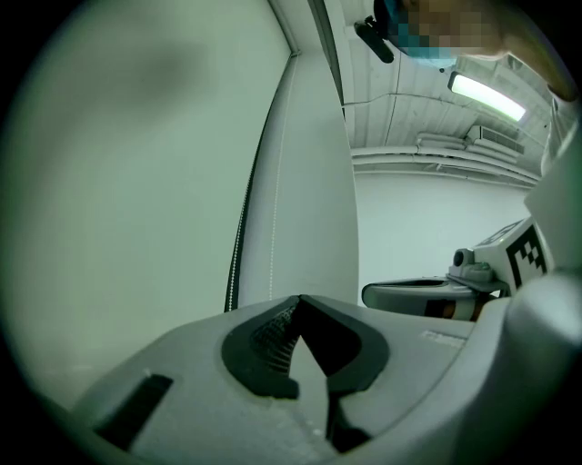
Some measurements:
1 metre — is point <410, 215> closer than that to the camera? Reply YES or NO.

NO

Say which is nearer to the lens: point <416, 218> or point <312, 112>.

Point <312, 112>

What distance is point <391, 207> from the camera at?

1.54 metres

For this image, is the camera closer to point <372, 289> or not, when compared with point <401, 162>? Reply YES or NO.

YES

